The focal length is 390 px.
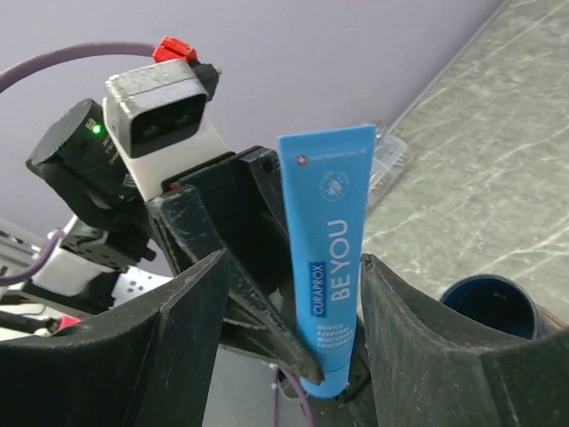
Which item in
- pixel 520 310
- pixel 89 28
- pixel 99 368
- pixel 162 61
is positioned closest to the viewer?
pixel 99 368

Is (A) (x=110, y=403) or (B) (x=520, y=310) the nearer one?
(A) (x=110, y=403)

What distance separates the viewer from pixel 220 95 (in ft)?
2.152

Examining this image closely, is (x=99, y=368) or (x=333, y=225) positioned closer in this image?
(x=99, y=368)

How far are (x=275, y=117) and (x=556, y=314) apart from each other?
520 millimetres

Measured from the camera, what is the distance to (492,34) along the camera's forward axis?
661mm

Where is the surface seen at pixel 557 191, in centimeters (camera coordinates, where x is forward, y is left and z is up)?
(44.1, -32.9, 2.6)

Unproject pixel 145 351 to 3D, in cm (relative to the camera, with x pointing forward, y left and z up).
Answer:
(7.7, 2.7, -2.7)

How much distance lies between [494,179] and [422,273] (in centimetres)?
16.3

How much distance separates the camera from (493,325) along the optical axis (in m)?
0.390

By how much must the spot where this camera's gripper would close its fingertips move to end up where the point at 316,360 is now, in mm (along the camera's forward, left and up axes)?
(49, -14, -58)

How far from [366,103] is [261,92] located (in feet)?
0.694

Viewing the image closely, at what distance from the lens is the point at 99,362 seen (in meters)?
0.060

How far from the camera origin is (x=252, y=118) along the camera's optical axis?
0.690 meters

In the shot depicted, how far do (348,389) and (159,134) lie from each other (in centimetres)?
43.7

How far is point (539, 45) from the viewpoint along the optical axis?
1.870 ft

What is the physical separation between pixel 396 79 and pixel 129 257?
61.8cm

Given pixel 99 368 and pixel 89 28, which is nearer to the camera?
pixel 99 368

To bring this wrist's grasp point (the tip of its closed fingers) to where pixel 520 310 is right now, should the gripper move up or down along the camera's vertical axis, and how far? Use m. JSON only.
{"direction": "down", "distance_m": 0.075}

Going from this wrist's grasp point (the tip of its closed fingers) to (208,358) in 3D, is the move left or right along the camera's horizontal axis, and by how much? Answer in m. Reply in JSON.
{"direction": "left", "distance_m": 0.027}

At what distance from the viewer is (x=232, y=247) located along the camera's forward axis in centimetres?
23.1

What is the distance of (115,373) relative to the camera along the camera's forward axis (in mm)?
65

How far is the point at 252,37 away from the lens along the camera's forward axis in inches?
24.71

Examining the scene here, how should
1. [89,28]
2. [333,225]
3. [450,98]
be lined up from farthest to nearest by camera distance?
[450,98] > [89,28] > [333,225]

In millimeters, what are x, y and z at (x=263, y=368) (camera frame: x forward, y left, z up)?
(641, 34, -256)

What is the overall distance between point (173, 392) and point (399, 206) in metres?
0.566

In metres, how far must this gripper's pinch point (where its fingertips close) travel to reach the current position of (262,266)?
0.098
